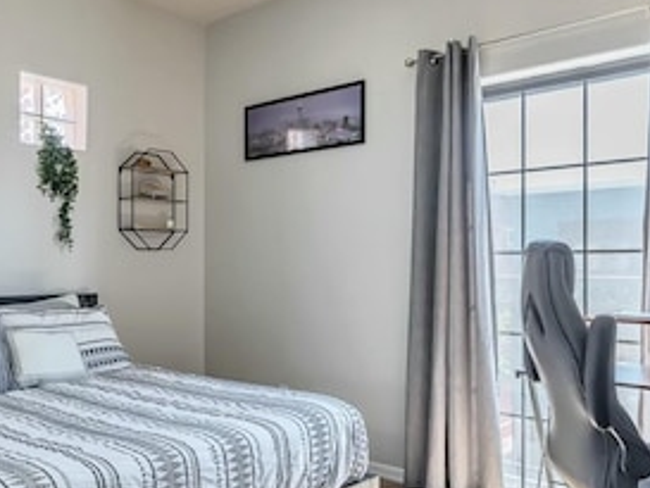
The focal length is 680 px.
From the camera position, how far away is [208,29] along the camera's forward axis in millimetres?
4722

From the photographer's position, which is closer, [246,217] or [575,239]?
[575,239]

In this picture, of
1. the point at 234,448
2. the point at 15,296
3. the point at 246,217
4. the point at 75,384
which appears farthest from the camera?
the point at 246,217

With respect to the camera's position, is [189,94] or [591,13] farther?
[189,94]

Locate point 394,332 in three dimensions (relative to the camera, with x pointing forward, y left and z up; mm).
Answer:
(3644, -371, -478)

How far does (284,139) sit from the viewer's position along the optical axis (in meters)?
4.18

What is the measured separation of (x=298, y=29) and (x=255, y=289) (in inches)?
62.9

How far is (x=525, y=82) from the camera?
3.32 meters

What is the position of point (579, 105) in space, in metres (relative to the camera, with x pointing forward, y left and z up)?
(3.18, -1.17, 0.63)

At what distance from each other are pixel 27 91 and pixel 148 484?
2.74 m

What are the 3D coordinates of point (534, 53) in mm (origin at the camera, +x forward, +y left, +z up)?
(3181, -961, 867)

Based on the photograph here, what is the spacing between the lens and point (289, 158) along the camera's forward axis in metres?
4.16

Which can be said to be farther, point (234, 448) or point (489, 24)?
point (489, 24)

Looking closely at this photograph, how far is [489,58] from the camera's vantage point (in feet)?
10.9

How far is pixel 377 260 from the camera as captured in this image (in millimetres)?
3727

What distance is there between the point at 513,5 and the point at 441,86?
0.48m

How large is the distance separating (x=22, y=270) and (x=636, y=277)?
10.2ft

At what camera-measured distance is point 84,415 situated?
2.40 meters

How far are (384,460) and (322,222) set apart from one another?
54.5 inches

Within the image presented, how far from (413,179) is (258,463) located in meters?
1.88

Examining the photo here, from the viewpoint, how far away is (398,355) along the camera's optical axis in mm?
3623

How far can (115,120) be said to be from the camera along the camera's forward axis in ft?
13.8

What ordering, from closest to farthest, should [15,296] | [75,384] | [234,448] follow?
[234,448], [75,384], [15,296]
